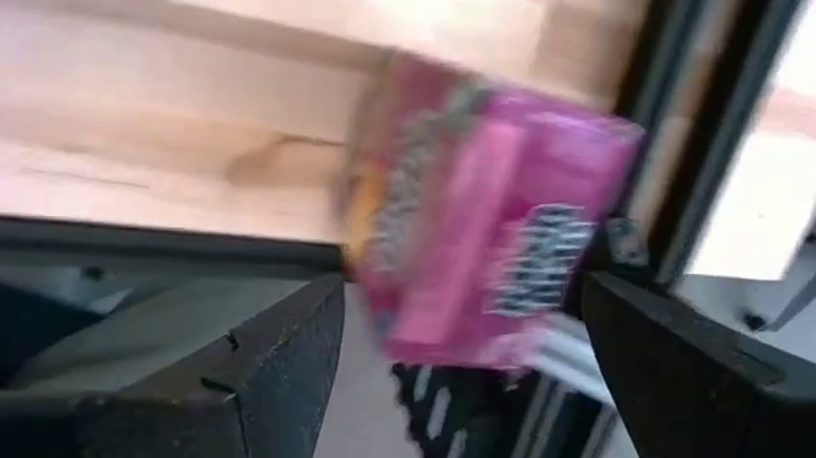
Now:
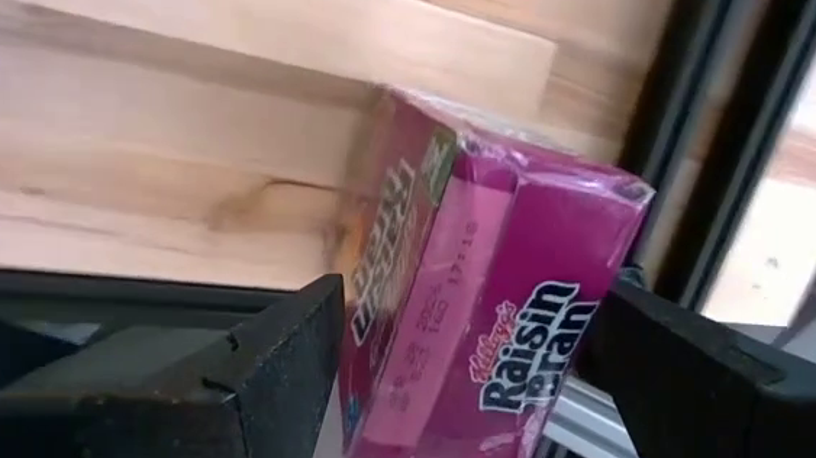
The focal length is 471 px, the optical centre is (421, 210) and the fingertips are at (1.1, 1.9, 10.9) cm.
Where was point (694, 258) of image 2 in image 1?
[685, 209]
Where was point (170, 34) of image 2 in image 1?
[188, 0]
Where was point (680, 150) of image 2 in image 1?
[668, 106]
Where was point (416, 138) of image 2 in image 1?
[432, 90]
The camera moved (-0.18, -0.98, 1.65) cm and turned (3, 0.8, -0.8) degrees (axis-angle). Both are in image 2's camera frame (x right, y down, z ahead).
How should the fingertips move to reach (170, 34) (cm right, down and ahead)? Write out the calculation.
Same point in image 1: (188, 0)
Lens distortion: small
With the camera's turn undone = (188, 0) rotated by (-3, -0.8, 0.8) degrees = (188, 24)
Parallax in x = 188 - 170 = 18 px
Pixels from centre = 188 - 421 = -233 px
Depth = (focal length × move right - pixels from centre × move ahead) / parallax = (471 × (-0.18) - (-233) × 1.65) / 18 = (-84.78 - (-384.45)) / 18 = 299.67 / 18 = 16.6 cm
Right of the camera ≈ -9.0 cm
Down from the camera ≈ -6.3 cm
Offset = (right, down, depth) - fingertips = (-9.0, -6.3, 16.6) - (1.1, 1.9, 10.9) = (-10.1, -8.2, 5.7) cm
Is that point where the fingertips would close? no
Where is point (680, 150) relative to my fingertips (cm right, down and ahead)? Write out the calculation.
Same point in image 1: (668, 106)
Lens distortion: small
With the camera's turn undone = (668, 106) rotated by (-3, -0.8, 0.8) degrees = (659, 136)
Parallax in x = 659 - 680 = -21 px
Pixels from centre = 659 - 421 = 238 px
Depth = (focal length × move right - pixels from centre × move ahead) / parallax = (471 × (-0.18) - 238 × 1.65) / (-21) = (-84.78 - 392.7) / (-21) = -477.48 / (-21) = 22.7 cm
Right of the camera ≈ 12.6 cm
Down from the camera ≈ -3.0 cm
Offset = (right, down, depth) - fingertips = (12.6, -3.0, 22.7) - (1.1, 1.9, 10.9) = (11.5, -4.9, 11.8) cm
Is that point where the fingertips would close? no
